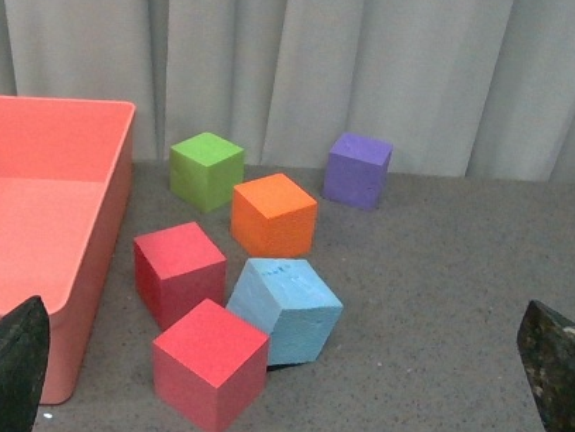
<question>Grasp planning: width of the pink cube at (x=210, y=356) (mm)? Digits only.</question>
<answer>82</answer>
